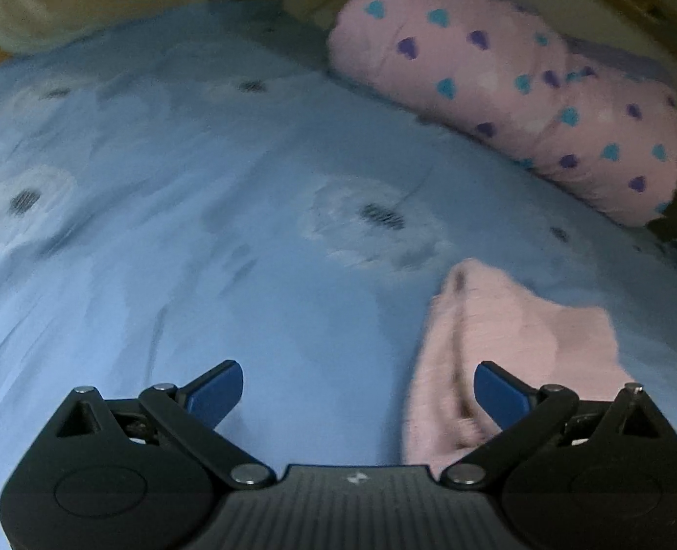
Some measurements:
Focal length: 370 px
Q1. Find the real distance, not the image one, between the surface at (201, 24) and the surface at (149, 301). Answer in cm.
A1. 99.8 cm

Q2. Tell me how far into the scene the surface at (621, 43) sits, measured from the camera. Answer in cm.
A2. 79.0 cm

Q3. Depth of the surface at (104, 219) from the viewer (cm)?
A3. 28.6 cm

